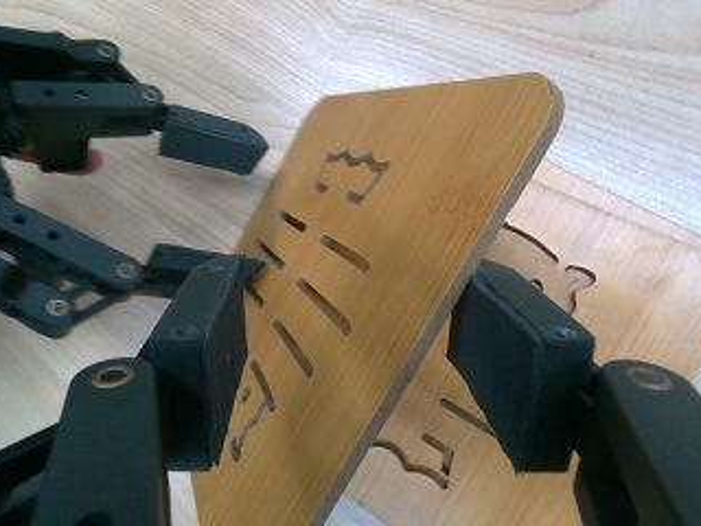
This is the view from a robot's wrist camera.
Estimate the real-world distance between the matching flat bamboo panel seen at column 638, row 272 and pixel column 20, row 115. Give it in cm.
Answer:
The distance is about 21.3 cm.
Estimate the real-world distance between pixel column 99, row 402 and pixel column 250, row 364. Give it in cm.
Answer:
The distance is about 8.3 cm.
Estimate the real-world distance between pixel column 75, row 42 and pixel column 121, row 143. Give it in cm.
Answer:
The distance is about 9.1 cm.
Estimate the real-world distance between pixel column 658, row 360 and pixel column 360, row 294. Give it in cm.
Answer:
The distance is about 12.3 cm.
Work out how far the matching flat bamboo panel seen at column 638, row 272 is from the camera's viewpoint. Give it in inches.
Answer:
Somewhere near 6.6 in.
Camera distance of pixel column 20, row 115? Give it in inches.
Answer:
Depth: 5.8 in.
